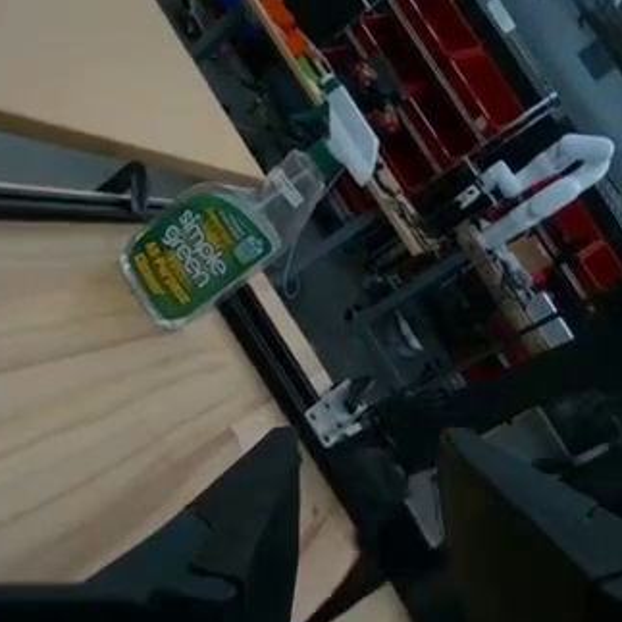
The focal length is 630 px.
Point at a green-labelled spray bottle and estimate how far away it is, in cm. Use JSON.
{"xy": [228, 228], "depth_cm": 57.5}
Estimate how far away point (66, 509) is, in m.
0.413
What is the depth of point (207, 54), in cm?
315.3
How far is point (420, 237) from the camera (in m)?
2.678
